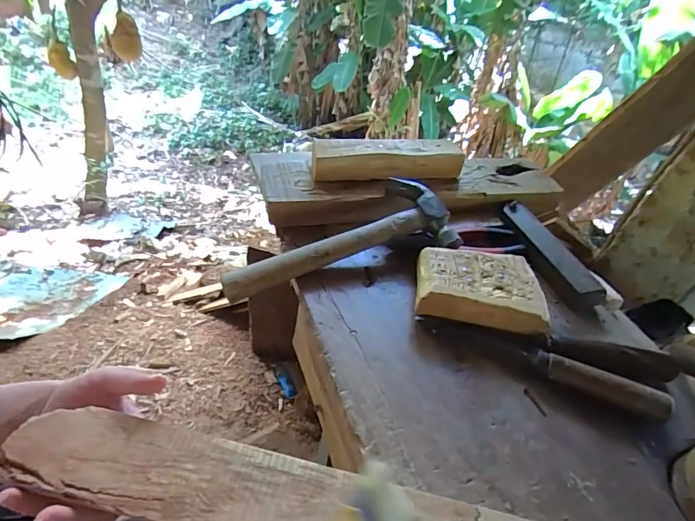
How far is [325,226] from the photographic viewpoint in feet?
1.786

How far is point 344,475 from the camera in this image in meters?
0.307

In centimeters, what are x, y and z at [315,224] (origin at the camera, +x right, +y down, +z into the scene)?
(-4.1, -4.8, 54.0)

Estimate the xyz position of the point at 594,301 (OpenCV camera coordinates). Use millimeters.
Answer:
(289, 48, 482)

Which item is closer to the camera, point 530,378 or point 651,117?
point 530,378

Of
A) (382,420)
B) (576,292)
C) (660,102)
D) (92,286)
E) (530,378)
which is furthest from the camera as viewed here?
(92,286)

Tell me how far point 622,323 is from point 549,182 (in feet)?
0.774

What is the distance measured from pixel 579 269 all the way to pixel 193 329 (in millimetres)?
1301

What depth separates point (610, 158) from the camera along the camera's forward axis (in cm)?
84.7

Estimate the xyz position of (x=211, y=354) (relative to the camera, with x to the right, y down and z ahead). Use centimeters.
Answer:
(-43.6, 30.1, 132.4)

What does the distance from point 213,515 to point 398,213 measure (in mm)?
359

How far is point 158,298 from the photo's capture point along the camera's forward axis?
6.296 feet

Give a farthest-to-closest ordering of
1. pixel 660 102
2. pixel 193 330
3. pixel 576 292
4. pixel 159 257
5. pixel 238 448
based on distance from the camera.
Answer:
pixel 159 257 → pixel 193 330 → pixel 660 102 → pixel 576 292 → pixel 238 448

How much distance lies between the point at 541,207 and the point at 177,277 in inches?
82.09

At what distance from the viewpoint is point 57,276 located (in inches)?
70.72

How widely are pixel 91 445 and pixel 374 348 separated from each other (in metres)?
0.246

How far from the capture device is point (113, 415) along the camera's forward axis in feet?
1.047

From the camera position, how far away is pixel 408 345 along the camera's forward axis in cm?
41.7

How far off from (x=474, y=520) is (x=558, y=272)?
0.320m

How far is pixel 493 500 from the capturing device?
0.316m

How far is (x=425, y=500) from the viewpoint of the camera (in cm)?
30.2

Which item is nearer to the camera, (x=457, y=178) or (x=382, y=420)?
(x=382, y=420)

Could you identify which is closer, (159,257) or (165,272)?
(165,272)
